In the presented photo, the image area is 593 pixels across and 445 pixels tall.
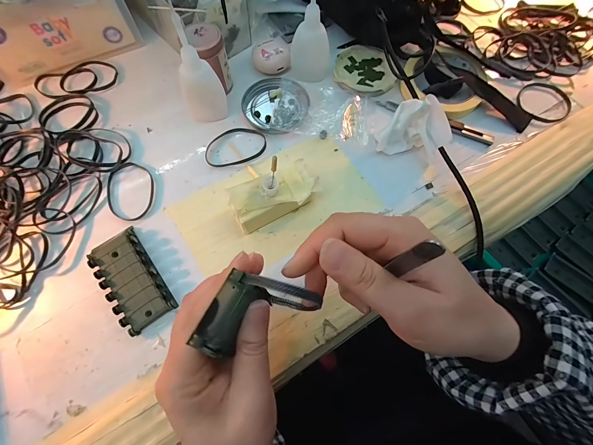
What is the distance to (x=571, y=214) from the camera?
0.53 m

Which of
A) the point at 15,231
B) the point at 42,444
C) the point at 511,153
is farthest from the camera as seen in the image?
the point at 511,153

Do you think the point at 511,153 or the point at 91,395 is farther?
the point at 511,153

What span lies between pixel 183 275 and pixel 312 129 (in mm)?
207

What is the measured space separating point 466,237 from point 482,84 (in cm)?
18.8

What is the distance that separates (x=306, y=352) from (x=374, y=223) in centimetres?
14.4

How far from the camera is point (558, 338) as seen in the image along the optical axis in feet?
0.49

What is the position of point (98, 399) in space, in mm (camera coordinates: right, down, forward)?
(-163, 145, 225)

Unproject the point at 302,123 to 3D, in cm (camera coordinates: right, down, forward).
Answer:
(0.6, -11.4, 31.4)

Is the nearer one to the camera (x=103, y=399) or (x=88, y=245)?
(x=103, y=399)

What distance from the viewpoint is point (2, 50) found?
1.003ft

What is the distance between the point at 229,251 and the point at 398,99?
0.27m

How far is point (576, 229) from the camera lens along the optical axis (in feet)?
1.69

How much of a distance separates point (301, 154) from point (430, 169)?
0.472 ft

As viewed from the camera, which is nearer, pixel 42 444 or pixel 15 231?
pixel 42 444

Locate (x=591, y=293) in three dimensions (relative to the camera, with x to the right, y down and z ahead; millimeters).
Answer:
(512, 123, 476)

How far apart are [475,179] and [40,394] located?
1.465 feet

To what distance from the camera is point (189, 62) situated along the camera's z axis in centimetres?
26.4

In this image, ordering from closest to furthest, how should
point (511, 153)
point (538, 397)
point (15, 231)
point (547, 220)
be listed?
point (538, 397), point (15, 231), point (511, 153), point (547, 220)

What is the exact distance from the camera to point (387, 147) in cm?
30.6

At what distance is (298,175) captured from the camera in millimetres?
263

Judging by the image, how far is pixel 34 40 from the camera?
1.021 feet

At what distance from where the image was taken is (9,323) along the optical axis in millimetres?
245
